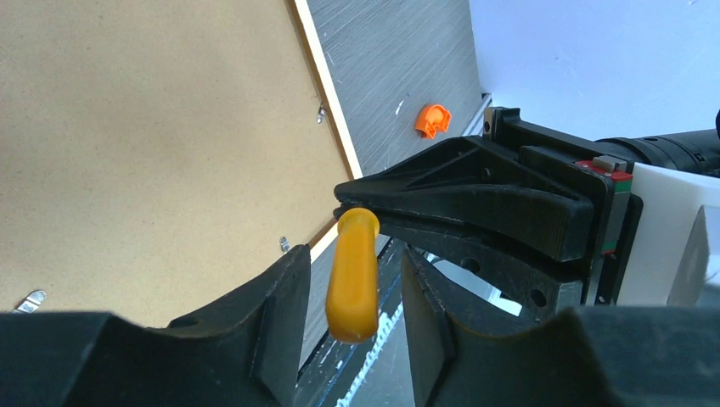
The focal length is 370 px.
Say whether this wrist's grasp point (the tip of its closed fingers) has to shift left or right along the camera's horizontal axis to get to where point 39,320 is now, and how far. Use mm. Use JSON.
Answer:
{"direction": "left", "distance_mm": 27}

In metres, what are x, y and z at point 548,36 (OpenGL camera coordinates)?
(0.331, 0.297, -0.638)

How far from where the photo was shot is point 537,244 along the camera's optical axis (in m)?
0.138

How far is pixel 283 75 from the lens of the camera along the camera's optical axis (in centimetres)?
33.6

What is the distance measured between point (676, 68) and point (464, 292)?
71.5 cm

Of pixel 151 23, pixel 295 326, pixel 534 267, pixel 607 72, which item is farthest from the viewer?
pixel 607 72

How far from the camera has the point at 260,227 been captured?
1.119 feet

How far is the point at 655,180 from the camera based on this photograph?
0.398ft

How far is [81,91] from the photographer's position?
0.717ft

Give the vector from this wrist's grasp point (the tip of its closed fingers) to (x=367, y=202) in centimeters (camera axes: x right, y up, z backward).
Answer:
(0.6, 2.0, -4.1)

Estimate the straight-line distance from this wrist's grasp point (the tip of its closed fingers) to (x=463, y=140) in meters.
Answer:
0.095

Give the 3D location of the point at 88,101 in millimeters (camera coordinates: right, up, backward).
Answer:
(-166, 64, -222)

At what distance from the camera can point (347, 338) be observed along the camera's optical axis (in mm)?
110

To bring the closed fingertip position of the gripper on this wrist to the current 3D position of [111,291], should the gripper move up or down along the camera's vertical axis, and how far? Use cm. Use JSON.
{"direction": "down", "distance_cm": 4.1}

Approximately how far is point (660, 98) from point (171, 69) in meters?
0.739

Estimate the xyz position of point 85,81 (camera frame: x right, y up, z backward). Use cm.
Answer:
(-16.6, 7.5, -21.9)

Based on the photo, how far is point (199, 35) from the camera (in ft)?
0.886

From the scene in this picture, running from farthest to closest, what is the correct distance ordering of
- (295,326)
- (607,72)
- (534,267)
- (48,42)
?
(607,72) > (48,42) > (534,267) > (295,326)

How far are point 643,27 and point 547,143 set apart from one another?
58.6cm

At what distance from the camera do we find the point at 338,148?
0.410 meters

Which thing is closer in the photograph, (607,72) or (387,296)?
(387,296)

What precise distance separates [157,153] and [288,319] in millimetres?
214

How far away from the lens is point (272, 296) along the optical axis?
0.088 meters

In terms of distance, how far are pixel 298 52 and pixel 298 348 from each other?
0.302 metres

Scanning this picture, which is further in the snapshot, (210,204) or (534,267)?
(210,204)

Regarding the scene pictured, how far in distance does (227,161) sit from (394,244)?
1.030 feet

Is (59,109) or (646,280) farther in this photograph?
(59,109)
